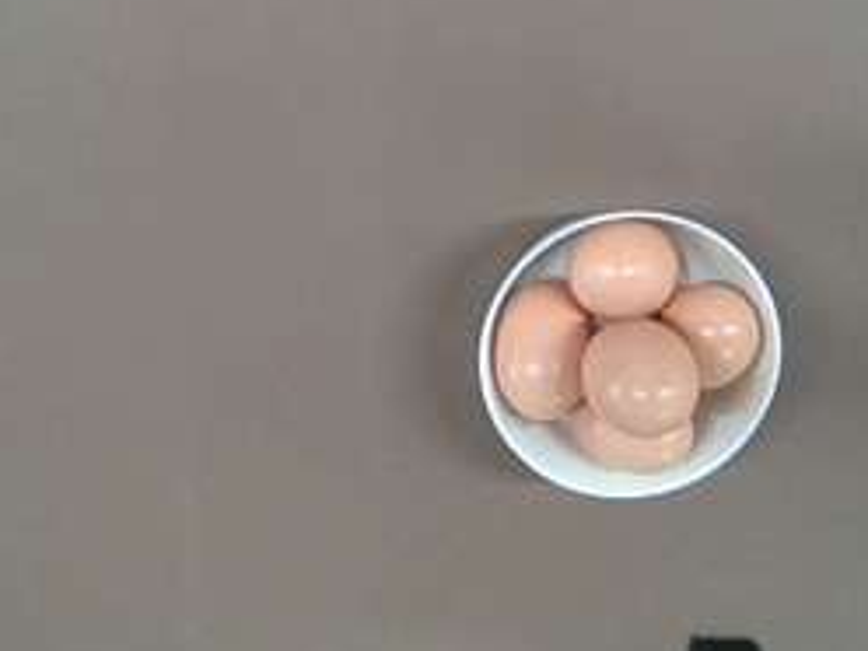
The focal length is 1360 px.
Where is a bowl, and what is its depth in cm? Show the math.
Pixel: (726, 414)
Endpoints: (477, 355), (778, 355)
Apparent size = 778 − 477 = 301 px
Physical size ≈ 11.8 cm
Depth = focal length × physical size / apparent size = 1360 × 11.8 / 301 = 53.3 cm
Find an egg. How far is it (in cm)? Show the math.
Pixel: (540, 341)
Endpoints: (542, 281), (542, 421)
Apparent size = 421 − 281 = 140 px
Physical size ≈ 5.5 cm
Depth = focal length × physical size / apparent size = 1360 × 5.5 / 140 = 53.4 cm
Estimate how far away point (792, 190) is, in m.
0.56
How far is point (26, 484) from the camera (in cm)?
58.7
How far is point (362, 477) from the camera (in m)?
0.59
